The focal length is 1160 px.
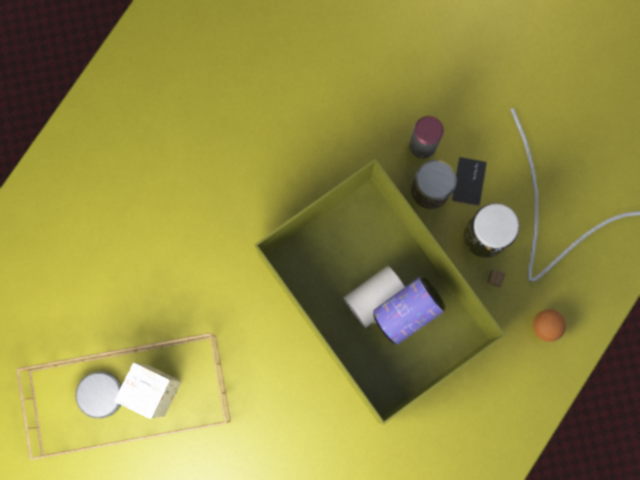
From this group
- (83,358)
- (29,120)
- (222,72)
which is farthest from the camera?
(29,120)

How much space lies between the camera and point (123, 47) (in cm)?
223.6

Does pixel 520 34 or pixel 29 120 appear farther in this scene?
pixel 29 120

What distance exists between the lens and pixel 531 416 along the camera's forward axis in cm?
214.2

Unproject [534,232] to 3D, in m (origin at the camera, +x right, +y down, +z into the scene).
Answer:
(0.402, -0.014, 2.183)

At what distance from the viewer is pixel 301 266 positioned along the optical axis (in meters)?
2.176

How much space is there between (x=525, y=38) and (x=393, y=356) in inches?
26.03

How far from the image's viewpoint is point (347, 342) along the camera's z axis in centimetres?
215.7

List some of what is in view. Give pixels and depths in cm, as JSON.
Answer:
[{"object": "can", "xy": [433, 184], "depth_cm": 208.8}]

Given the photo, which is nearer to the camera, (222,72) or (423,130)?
(423,130)

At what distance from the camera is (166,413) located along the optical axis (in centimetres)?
214.2

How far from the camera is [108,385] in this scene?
2.115m

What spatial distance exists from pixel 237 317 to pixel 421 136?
47.8 centimetres

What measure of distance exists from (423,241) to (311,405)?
0.366 meters

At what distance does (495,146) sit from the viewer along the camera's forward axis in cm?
220.9

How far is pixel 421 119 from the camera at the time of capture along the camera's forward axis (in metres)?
2.080

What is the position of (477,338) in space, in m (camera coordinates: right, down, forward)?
(0.292, 0.183, 2.158)

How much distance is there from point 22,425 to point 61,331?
18.5 centimetres
